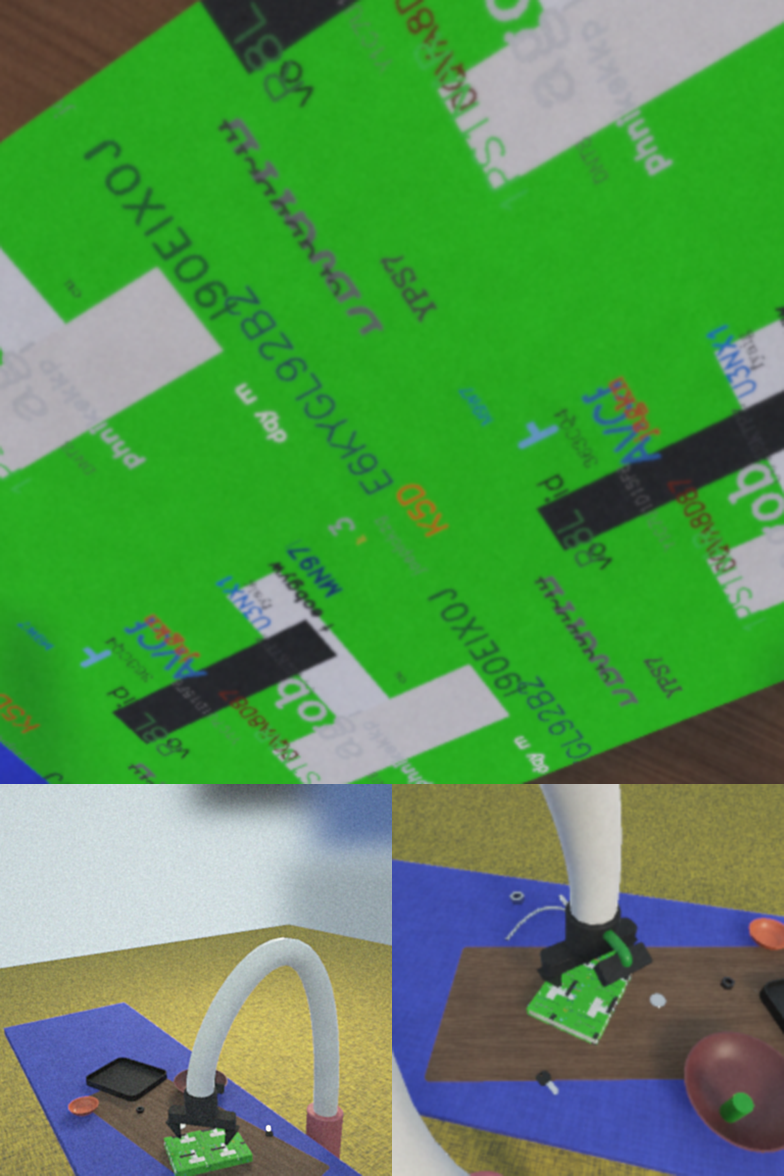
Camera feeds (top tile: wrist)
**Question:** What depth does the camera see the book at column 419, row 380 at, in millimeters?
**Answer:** Roughly 110 mm from the viewpoint.

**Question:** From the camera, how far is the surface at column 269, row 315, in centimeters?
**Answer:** Close to 10.6 cm.

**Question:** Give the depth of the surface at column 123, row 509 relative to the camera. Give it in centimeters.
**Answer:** That's 11.9 cm.

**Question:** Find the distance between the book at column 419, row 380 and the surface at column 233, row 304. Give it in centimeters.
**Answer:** Looks like 2.4 cm.

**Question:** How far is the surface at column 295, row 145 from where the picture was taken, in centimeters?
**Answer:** Maybe 9.7 cm.

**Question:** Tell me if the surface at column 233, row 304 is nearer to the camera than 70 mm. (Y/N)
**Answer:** N.

